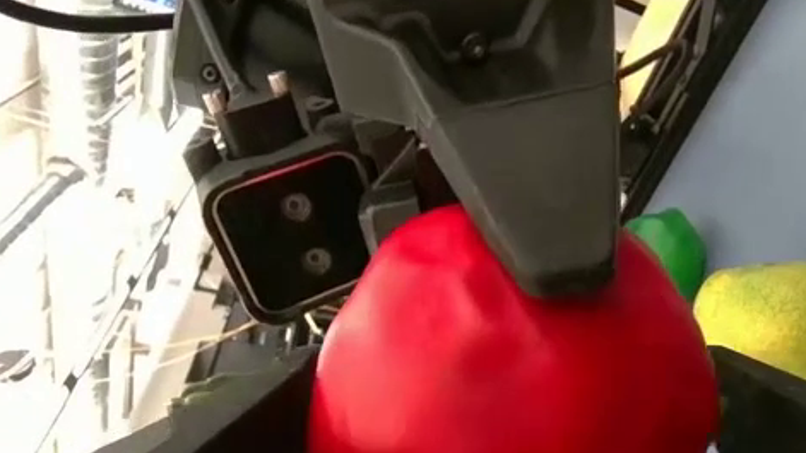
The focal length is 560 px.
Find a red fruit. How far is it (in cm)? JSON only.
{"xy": [515, 421], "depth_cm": 7.0}
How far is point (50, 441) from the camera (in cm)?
435.1
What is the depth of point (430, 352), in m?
0.075
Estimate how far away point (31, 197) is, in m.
3.858
